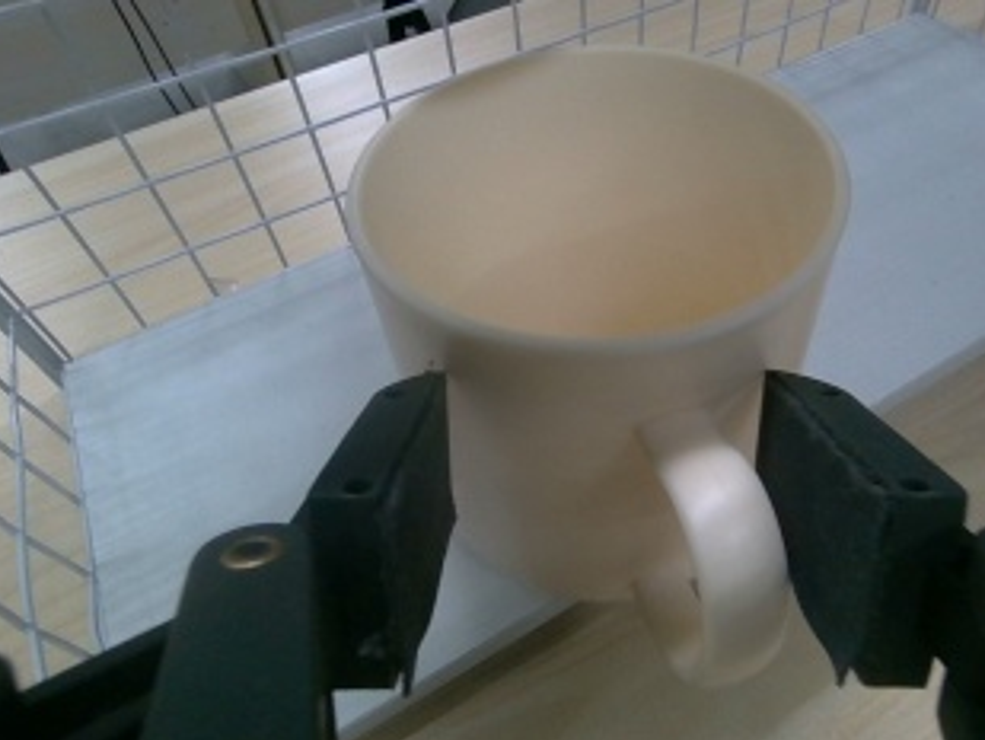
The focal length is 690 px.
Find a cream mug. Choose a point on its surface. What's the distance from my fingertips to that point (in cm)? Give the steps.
Where the fingertips would meet: at (598, 429), depth ~ 11.4 cm
Cream mug: at (591, 358), depth ~ 8.8 cm
Forward = object depth - fingertip depth = 8.8 - 11.4 = -2.6 cm
Right of the fingertips ~ -0.3 cm
Down from the fingertips ~ -1.1 cm
Distance = sqrt(forward**2 + right**2 + down**2) = sqrt((-2.6)**2 + (-0.3)**2 + (-1.1)**2) = 2.8 cm
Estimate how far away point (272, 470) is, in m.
0.193
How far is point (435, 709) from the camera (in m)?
0.165
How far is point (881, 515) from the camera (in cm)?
6.9
